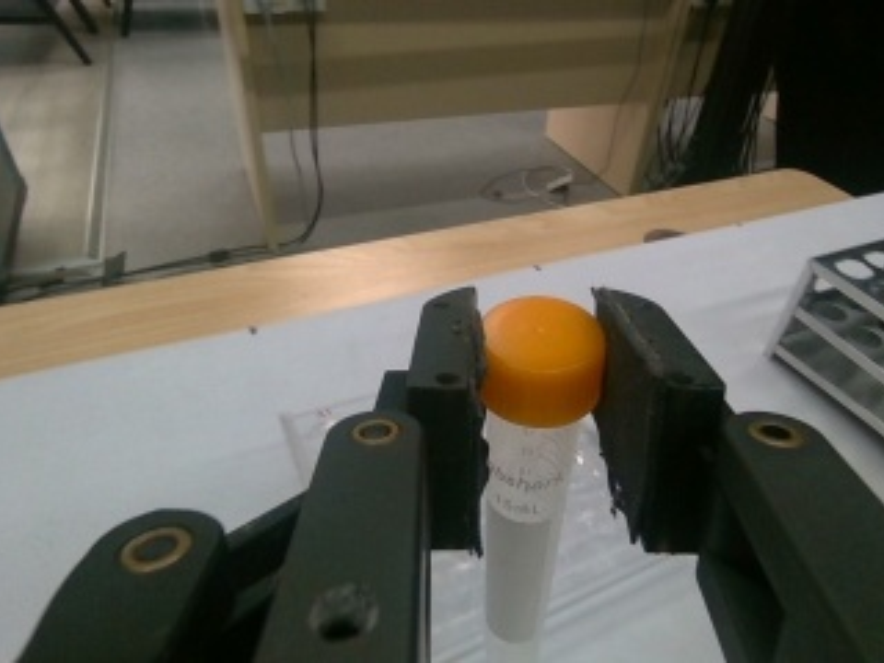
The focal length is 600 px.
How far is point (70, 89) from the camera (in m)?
2.475
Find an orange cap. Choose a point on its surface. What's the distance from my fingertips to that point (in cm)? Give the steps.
Where the fingertips would meet: pixel (529, 365), depth ≈ 11.2 cm
Orange cap: pixel (545, 338), depth ≈ 9.6 cm
Forward = object depth - fingertip depth = 9.6 - 11.2 = -1.6 cm
Right of the fingertips ≈ 0.1 cm
Down from the fingertips ≈ -0.5 cm
Straight-line distance = √(forward² + right² + down²) = √((-1.6)² + 0.1² + (-0.5)²) = 1.7 cm
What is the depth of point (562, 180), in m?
2.036
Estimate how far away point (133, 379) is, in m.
0.325
